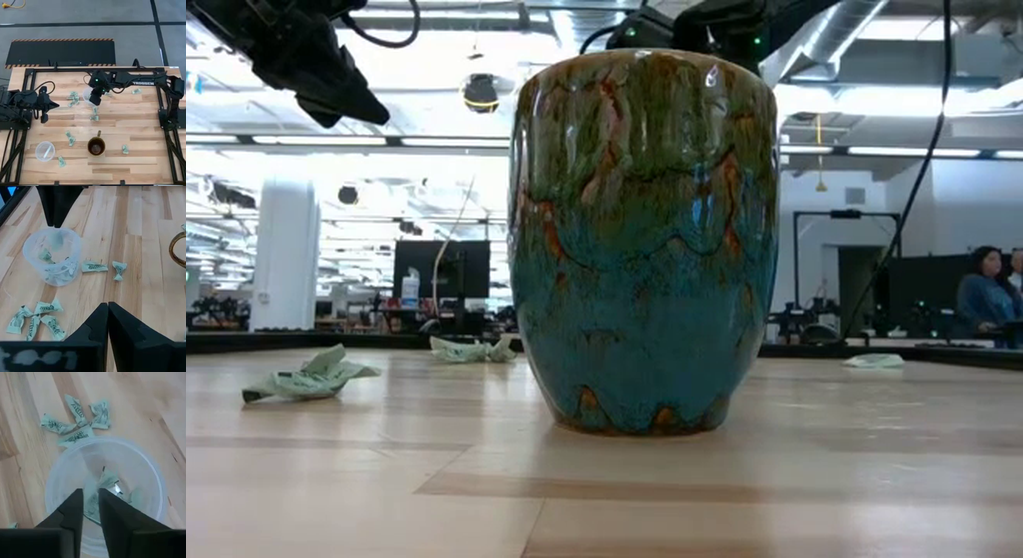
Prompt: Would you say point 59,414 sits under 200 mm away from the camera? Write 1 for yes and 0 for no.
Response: 0

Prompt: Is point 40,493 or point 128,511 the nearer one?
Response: point 128,511

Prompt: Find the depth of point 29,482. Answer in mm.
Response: 238

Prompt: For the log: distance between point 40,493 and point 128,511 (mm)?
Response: 183

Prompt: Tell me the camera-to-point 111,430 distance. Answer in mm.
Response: 253

